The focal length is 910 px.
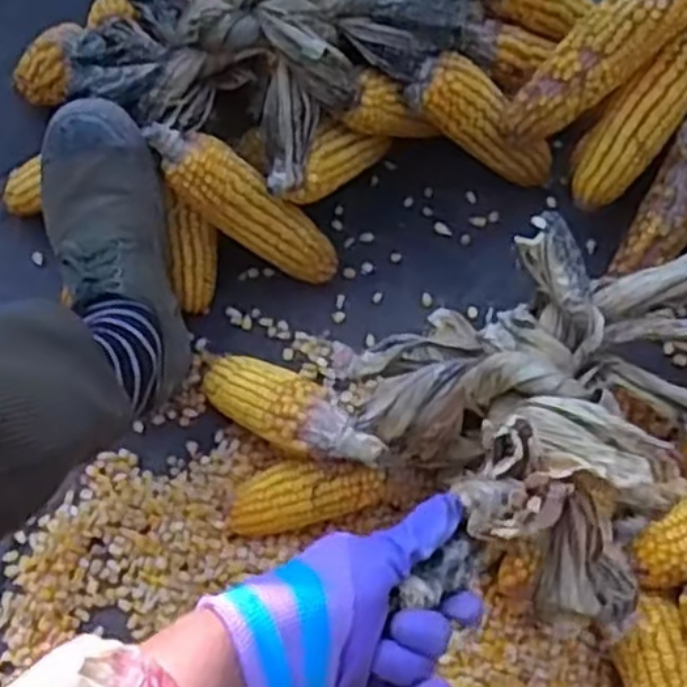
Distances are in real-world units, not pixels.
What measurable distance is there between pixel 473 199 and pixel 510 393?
31.7 cm

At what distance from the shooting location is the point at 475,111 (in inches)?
30.06

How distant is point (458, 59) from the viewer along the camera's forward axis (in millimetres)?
747

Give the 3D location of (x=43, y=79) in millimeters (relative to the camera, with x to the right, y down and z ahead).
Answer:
(-270, -238, 802)

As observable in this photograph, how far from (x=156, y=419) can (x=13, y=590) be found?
183 millimetres

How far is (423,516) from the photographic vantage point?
0.488 meters

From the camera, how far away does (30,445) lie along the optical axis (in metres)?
0.475

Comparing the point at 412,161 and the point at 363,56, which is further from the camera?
the point at 412,161

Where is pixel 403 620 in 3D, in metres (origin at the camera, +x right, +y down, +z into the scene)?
(0.030, 0.141, 0.467)

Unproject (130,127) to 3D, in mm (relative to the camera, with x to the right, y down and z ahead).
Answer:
(-166, -168, 695)

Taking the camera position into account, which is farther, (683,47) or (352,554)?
(683,47)

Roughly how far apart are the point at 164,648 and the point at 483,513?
0.610ft

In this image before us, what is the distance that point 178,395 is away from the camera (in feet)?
2.639

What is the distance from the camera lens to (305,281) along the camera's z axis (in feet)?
2.739

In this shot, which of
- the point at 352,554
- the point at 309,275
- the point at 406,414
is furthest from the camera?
the point at 309,275

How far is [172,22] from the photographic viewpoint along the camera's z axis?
0.713 meters

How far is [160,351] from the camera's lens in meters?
0.732

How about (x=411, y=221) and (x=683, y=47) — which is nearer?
(x=683, y=47)

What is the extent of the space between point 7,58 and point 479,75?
510 millimetres

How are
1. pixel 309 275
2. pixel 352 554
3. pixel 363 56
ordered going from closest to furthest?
pixel 352 554 < pixel 363 56 < pixel 309 275

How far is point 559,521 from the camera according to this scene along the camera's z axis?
565mm

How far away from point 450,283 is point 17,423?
465 mm

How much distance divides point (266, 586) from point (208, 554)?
0.332m
